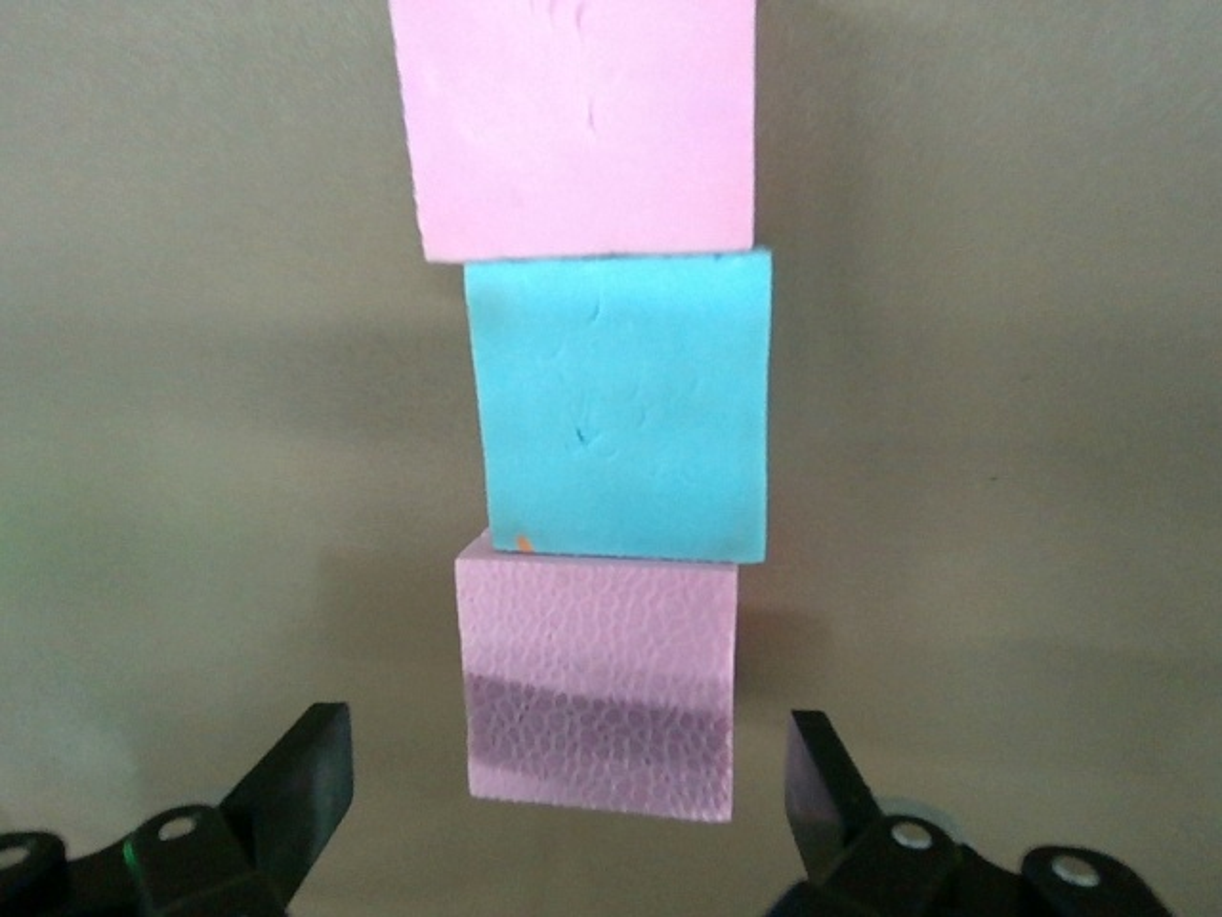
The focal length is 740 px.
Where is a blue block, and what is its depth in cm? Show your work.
Location: (621, 367)
Edges: (618, 258), (618, 554)
Apparent size = 554 - 258 = 296 px
Physical size ≈ 5.8 cm
Depth = focal length * physical size / apparent size = 740 * 5.8 / 296 = 14.5 cm
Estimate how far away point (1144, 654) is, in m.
0.204
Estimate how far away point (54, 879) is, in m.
0.097
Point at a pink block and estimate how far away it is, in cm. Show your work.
Location: (596, 660)
Edges: (465, 663), (733, 692)
Apparent size = sqrt((733 - 465)^2 + (692 - 663)^2) = 270 px
Physical size ≈ 5.8 cm
Depth = focal length * physical size / apparent size = 740 * 5.8 / 270 = 15.9 cm
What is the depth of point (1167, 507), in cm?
18.9
